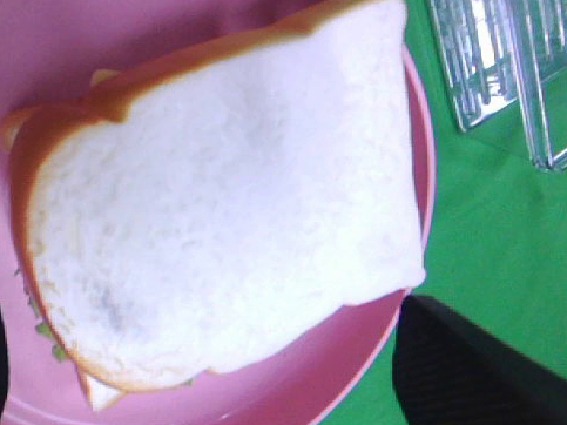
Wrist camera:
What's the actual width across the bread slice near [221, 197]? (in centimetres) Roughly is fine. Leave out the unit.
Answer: 12
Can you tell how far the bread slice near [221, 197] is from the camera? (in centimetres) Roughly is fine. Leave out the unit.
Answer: 17
